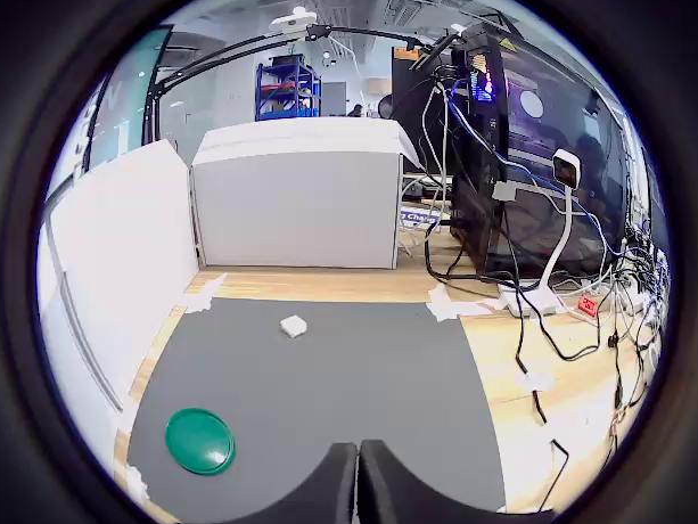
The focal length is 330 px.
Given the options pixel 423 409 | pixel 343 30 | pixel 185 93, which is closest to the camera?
pixel 423 409

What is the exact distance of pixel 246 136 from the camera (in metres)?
0.459

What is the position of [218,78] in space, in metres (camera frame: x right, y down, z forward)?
(-2.086, -2.953, 3.626)

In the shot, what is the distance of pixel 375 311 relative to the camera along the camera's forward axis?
0.429 m

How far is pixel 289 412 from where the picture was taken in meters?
0.279

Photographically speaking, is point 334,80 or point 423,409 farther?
point 334,80

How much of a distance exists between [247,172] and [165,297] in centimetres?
23.1

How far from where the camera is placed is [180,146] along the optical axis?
3335 mm

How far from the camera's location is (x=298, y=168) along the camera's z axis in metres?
0.453

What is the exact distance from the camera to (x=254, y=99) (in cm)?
387.8

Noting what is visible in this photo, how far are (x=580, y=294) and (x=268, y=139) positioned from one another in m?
0.625

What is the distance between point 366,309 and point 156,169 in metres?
0.377

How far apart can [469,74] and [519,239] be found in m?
0.315

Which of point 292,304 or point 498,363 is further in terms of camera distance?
point 292,304

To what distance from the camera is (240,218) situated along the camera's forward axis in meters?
0.496

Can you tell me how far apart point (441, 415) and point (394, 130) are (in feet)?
1.302

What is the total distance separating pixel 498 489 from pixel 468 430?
0.304 ft

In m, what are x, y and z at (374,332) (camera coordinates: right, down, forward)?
(0.030, 0.086, 0.392)

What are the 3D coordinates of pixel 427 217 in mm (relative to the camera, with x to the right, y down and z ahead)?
(182, -106, 734)

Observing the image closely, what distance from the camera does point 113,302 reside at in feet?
0.851

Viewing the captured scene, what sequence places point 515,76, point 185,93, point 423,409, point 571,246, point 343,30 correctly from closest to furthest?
point 423,409 → point 515,76 → point 343,30 → point 571,246 → point 185,93

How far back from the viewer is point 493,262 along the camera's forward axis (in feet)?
1.568

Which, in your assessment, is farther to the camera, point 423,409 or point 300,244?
point 300,244
